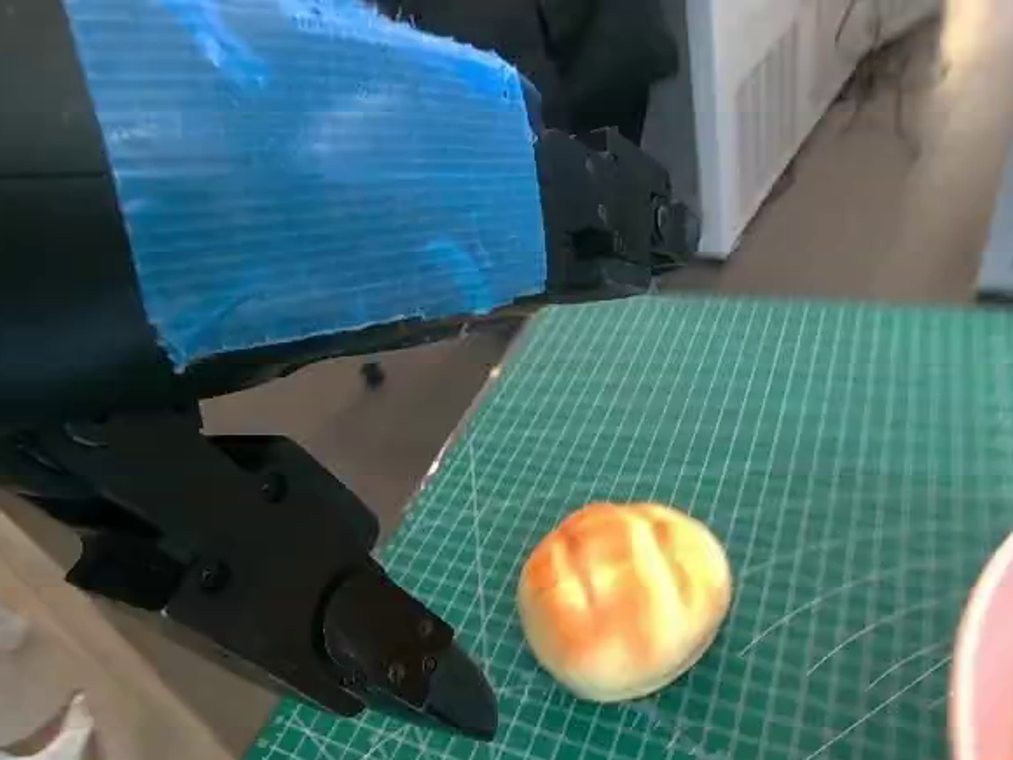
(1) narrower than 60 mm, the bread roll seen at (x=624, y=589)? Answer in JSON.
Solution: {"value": false}
